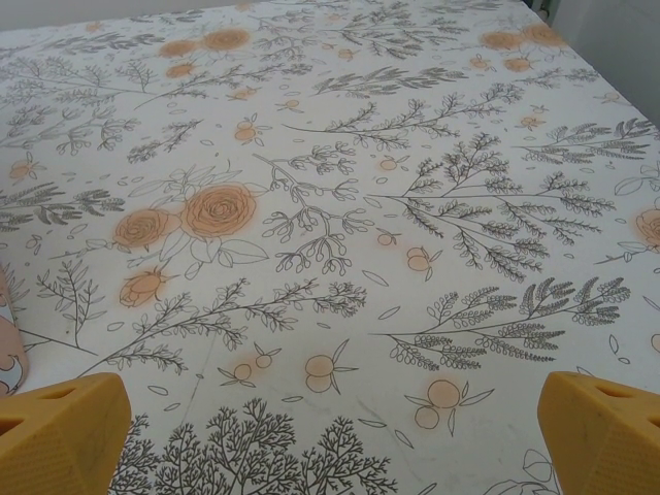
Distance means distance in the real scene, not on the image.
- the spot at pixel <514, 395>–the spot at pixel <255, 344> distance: 4.0 inches
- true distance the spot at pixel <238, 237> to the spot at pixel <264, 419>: 3.6 inches
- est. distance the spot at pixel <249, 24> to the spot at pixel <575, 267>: 13.0 inches
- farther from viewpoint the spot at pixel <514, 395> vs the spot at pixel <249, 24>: the spot at pixel <249, 24>
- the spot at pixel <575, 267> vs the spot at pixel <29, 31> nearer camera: the spot at pixel <575, 267>
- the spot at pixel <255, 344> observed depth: 6.6 inches
